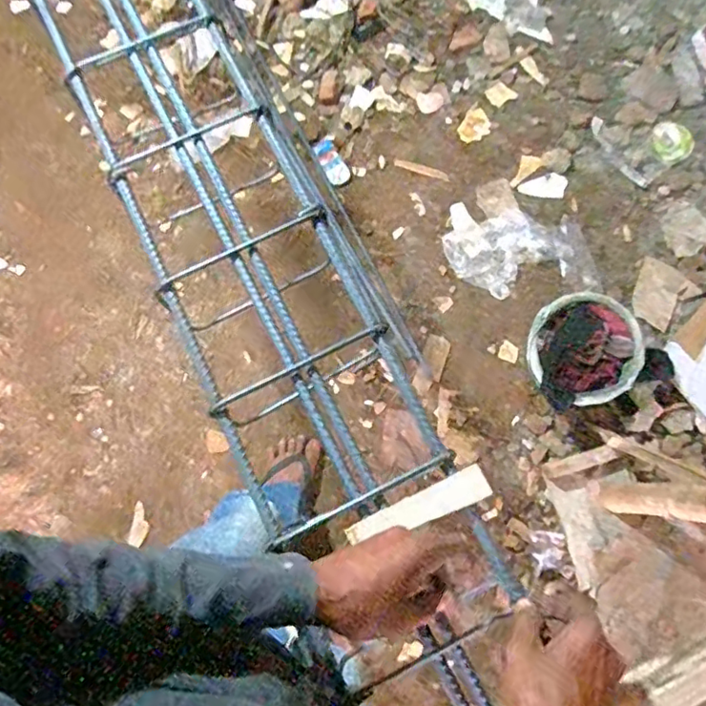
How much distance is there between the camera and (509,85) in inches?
64.05

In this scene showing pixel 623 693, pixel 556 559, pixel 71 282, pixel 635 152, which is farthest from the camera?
pixel 635 152

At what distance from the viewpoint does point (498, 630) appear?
21.08 inches

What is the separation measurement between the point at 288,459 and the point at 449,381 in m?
0.427

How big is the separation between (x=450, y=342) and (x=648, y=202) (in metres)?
0.664

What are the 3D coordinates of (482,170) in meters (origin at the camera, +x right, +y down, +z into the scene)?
(0.345, -0.488, 1.563)

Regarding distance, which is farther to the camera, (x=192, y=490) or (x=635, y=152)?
(x=635, y=152)

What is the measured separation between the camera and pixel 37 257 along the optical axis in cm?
143.4

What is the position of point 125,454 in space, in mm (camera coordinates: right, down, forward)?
(-519, 232, 1335)

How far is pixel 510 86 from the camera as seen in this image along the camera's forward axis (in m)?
1.628

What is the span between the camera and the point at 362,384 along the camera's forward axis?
1390 millimetres

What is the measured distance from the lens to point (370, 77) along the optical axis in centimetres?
158.9

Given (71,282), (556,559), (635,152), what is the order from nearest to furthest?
(556,559) → (71,282) → (635,152)

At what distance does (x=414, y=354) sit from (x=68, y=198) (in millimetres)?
957

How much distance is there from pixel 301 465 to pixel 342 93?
0.986 meters

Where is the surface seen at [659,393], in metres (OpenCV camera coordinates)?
(0.726, 0.096, 1.385)

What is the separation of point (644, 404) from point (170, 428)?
3.659 ft

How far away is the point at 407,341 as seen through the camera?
1.399m

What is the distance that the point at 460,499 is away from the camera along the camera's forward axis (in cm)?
56.4

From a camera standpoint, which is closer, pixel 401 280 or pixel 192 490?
pixel 192 490

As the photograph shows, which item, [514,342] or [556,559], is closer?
[556,559]

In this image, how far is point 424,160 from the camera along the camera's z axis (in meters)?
1.567

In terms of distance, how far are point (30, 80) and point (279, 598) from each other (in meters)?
1.609
